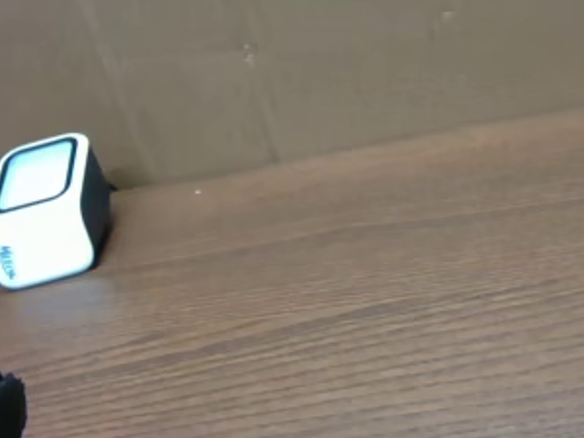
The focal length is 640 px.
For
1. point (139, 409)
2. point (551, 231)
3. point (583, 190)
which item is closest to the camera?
point (139, 409)

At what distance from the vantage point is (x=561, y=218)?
436mm

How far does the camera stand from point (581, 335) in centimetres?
33.9

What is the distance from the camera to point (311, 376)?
37.6 centimetres

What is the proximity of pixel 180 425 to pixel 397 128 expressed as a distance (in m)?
0.365

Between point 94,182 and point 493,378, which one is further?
point 94,182

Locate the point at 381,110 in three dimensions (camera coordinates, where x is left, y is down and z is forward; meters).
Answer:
(-0.090, -0.107, 0.616)

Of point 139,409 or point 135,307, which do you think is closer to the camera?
point 139,409

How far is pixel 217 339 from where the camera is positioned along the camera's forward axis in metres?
0.431

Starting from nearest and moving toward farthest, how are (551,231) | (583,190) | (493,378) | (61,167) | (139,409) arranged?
(493,378) < (139,409) < (551,231) < (583,190) < (61,167)

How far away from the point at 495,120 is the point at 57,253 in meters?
0.417

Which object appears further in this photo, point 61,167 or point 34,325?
point 61,167

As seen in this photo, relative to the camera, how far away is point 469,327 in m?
0.371

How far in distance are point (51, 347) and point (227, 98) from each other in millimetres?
286

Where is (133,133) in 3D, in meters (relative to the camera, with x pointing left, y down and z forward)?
(0.164, -0.090, 0.678)

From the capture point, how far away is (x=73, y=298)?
0.534 metres

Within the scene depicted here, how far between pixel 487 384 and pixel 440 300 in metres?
0.078

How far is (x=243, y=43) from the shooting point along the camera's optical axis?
0.606m

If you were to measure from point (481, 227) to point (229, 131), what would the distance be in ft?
0.985

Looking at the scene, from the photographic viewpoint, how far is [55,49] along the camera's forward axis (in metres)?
0.644

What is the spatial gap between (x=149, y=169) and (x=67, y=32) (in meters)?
0.160

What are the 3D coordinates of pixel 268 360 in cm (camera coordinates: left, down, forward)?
(1.3, 8.6, 39.9)

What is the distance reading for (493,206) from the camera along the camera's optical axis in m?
0.475
